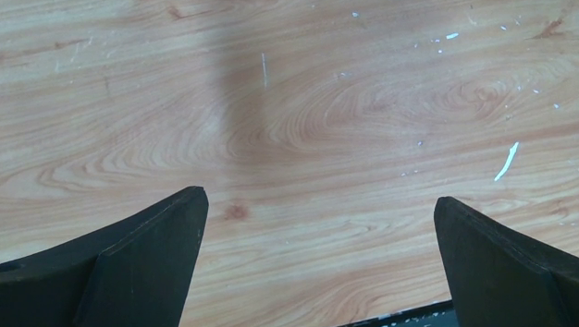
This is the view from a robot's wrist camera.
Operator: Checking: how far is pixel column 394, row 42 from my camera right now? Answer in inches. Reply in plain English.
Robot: 10.5 inches, roughly.
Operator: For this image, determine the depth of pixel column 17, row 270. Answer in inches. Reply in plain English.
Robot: Looks like 3.0 inches.
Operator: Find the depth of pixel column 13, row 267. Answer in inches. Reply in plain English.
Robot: 3.2 inches or so.
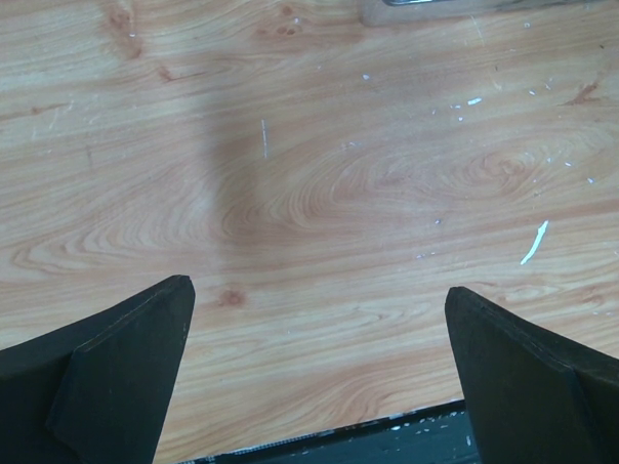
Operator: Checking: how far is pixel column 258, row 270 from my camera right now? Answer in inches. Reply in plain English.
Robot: 11.3 inches, roughly.
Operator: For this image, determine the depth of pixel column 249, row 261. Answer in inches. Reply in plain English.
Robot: Looks like 11.2 inches.
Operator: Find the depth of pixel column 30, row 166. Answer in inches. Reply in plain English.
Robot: 10.2 inches or so.
